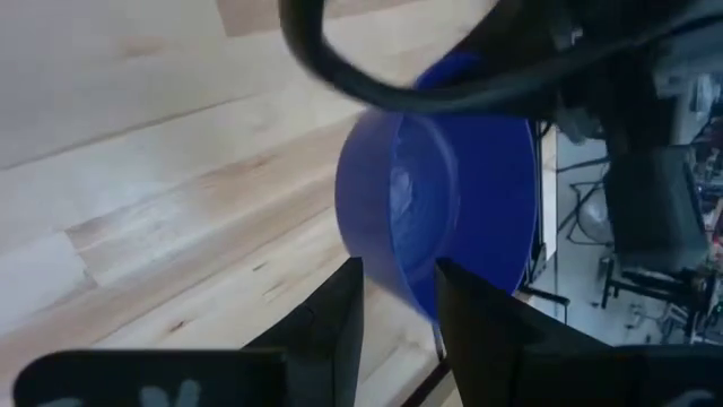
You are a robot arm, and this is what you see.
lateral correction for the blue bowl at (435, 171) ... right
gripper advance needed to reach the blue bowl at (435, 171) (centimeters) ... 9.2
